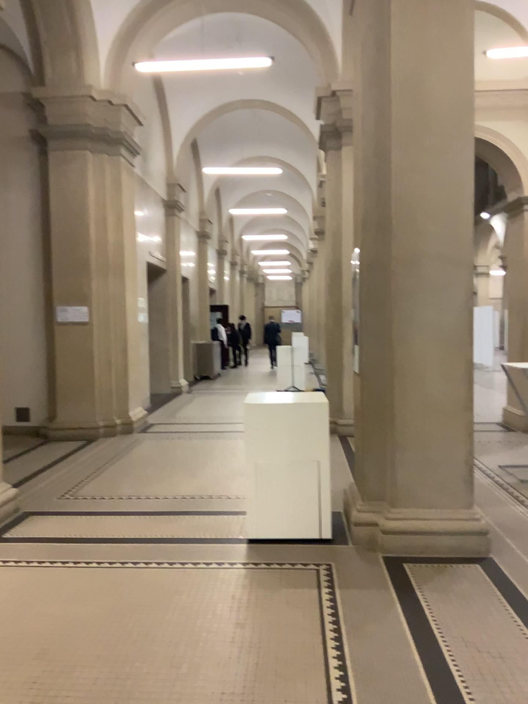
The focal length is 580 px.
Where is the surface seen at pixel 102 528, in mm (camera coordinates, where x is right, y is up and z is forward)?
(-1186, -1352, 4285)

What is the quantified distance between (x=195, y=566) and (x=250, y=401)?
1.18 meters

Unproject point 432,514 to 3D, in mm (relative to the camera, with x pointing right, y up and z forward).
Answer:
(1144, -1152, 3945)

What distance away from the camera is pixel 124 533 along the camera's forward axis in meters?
4.18

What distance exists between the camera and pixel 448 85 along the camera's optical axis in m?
3.85

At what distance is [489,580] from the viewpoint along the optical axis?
3.42 metres

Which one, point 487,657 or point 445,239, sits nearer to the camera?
point 487,657

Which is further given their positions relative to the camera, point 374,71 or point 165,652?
point 374,71

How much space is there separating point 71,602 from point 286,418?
5.72 feet

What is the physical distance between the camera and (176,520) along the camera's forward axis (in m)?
4.45

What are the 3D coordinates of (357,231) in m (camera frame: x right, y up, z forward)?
(0.67, 0.80, 4.14)

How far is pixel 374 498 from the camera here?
4066 millimetres

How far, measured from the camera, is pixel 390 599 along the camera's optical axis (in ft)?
10.5

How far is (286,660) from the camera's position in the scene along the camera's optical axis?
2633 millimetres

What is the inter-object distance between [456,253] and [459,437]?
1253 millimetres

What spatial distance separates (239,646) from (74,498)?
261 cm

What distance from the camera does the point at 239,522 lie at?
14.4 ft

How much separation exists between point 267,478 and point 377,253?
1.74 m

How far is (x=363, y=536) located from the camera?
4016 millimetres

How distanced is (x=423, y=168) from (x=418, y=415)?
1.66 metres

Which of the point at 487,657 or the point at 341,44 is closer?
the point at 487,657
